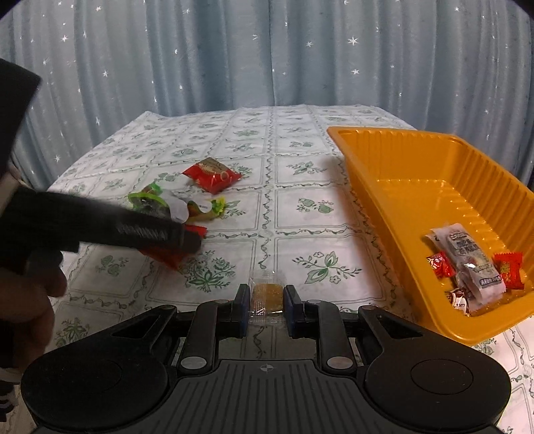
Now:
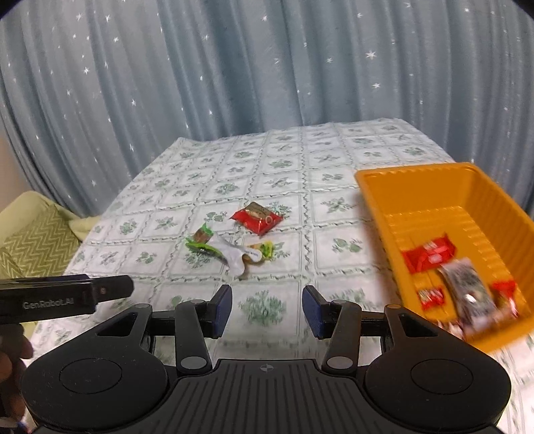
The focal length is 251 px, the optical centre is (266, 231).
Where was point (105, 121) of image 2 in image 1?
[75, 90]
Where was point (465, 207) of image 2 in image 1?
[449, 181]
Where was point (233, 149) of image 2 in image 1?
[198, 122]
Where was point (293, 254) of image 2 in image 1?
[249, 213]
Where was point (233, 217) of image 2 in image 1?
[184, 172]
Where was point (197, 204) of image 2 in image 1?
[150, 166]
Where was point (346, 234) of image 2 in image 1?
[315, 195]
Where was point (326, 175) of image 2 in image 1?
[294, 142]
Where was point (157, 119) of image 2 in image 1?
[126, 91]
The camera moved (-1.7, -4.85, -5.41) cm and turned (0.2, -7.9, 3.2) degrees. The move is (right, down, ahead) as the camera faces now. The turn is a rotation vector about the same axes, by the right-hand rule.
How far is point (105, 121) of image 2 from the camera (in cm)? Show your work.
In image 1: (75, 90)
Lens distortion: too large to triangulate
Depth ≈ 75.5 cm
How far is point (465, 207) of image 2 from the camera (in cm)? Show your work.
In image 1: (449, 181)
Lens distortion: too large to triangulate
Depth ≈ 29.9 cm
